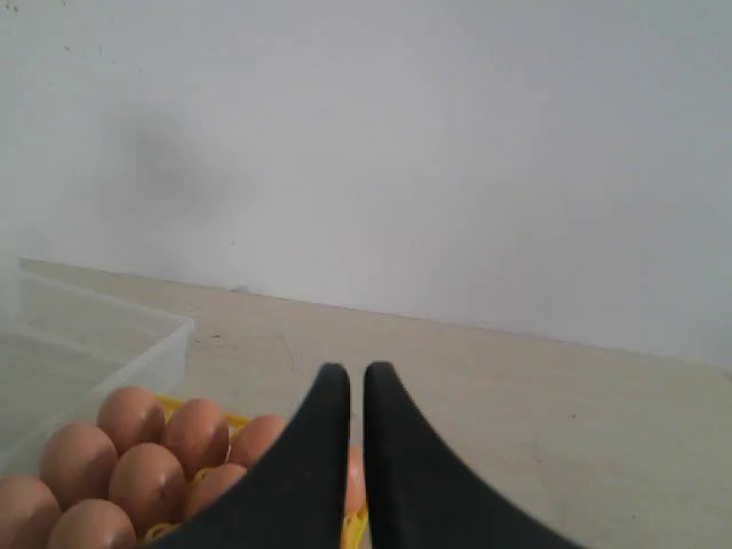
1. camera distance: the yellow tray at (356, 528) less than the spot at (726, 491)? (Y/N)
Y
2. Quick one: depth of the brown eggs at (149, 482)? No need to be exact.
32cm
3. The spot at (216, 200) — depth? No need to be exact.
69cm
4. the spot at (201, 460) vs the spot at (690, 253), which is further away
The spot at (690, 253)
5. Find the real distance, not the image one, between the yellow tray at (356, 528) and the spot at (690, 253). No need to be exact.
50cm
